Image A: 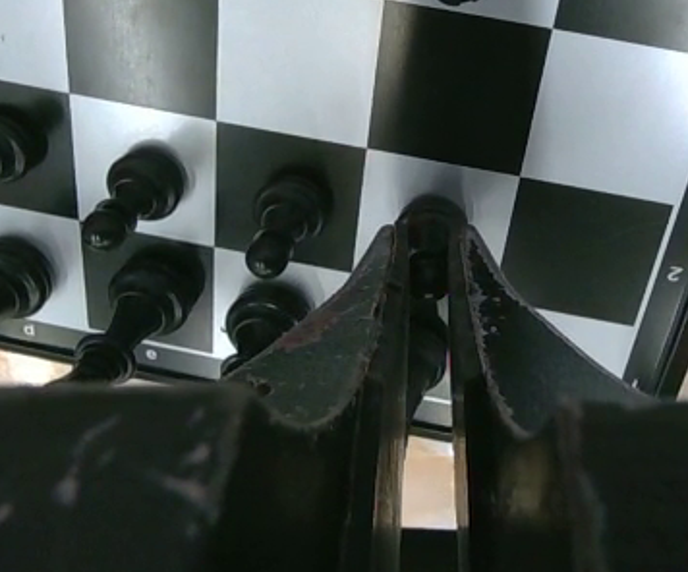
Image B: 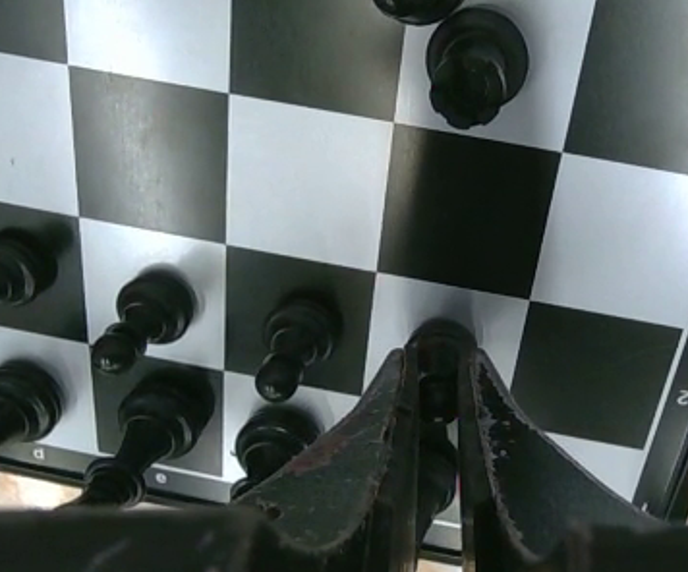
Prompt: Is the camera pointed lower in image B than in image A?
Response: no

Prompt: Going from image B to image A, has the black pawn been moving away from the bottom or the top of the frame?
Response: the bottom

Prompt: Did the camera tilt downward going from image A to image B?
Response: no

